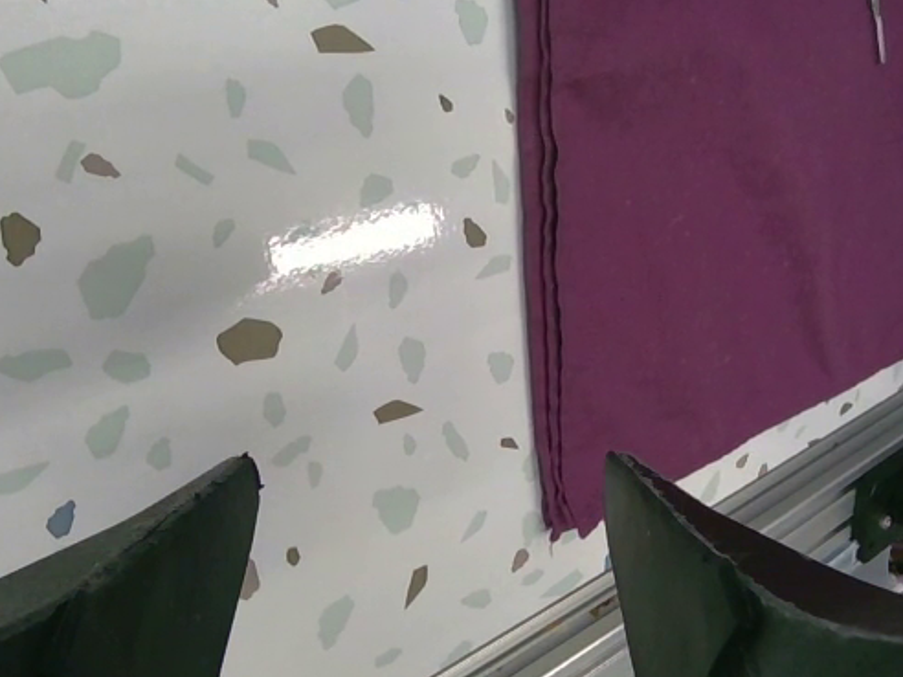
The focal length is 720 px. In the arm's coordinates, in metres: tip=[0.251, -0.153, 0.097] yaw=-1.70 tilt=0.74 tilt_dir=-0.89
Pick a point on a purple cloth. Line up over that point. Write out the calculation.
Purple cloth: at (742, 189)
Spot straight below the gripper: (288, 343)
Gap right in the image ~ 0.202 m
Gap up in the image ~ 0.034 m
Image right, in the arm's axes = (cos(yaw), sin(yaw)) = (cos(-1.70), sin(-1.70)) = (-0.129, -0.992)
Image up, in the arm's axes = (-sin(yaw), cos(yaw)) = (0.992, -0.129)
Move = gap right * image right + gap up * image up = 0.202 * (-0.129, -0.992) + 0.034 * (0.992, -0.129) = (0.008, -0.205) m
Goal = tip + move = (0.251, -0.153) + (0.008, -0.205) = (0.259, -0.358) m
Length of the move = sqrt(0.008**2 + (-0.205)**2) = 0.205 m
Already lined up (within 0.02 m)? 0.205 >= 0.02, so no
